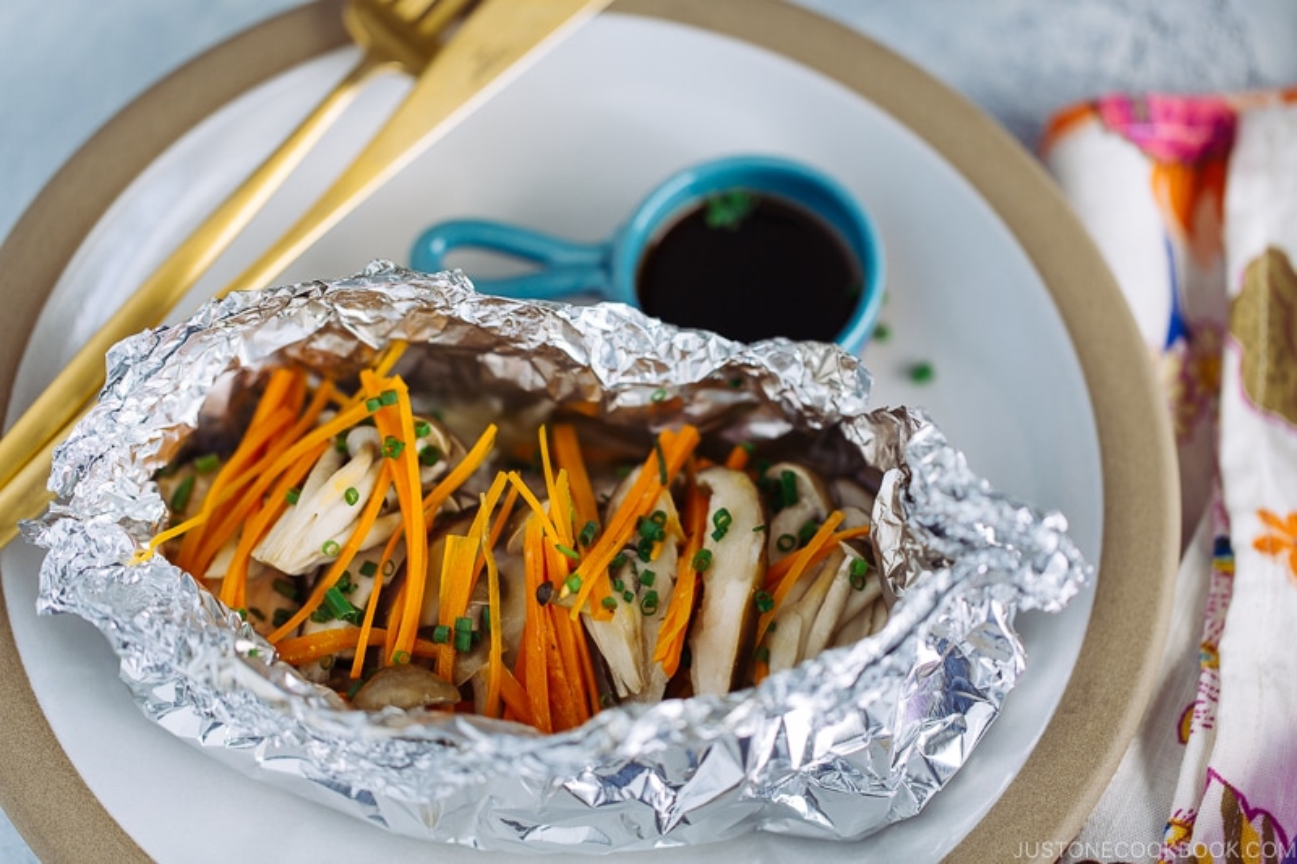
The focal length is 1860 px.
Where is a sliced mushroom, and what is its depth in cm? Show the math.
Position in the image: (728, 582)
Edge pixels: (717, 692), (738, 472)
Span in the image = √((738 - 717)² + (692 - 472)²) = 221 px
True span ≈ 4.4 cm
Distance = focal length · true span / span in the image = 1860 · 4.4 / 221 = 37.0 cm
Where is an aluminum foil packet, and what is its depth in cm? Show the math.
Position in the image: (624, 756)
Edge pixels: (25, 529), (1022, 650)
Span in the image = √((1022 - 25)² + (650 - 529)²) = 1004 px
True span ≈ 19.4 cm
Distance = focal length · true span / span in the image = 1860 · 19.4 / 1004 = 35.9 cm
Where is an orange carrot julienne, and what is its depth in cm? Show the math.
Position in the image: (634, 508)
Edge pixels: (571, 615), (689, 425)
Span in the image = √((689 - 571)² + (615 - 425)²) = 224 px
True span ≈ 4.6 cm
Distance = focal length · true span / span in the image = 1860 · 4.6 / 224 = 38.2 cm
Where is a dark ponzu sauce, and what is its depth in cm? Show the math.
Position in the image: (751, 271)
Edge pixels: (641, 263), (861, 279)
Span in the image = √((861 - 641)² + (279 - 263)²) = 221 px
True span ≈ 5.2 cm
Distance = focal length · true span / span in the image = 1860 · 5.2 / 221 = 43.8 cm
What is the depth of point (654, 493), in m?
0.39
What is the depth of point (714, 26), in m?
0.47
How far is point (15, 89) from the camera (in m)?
0.50
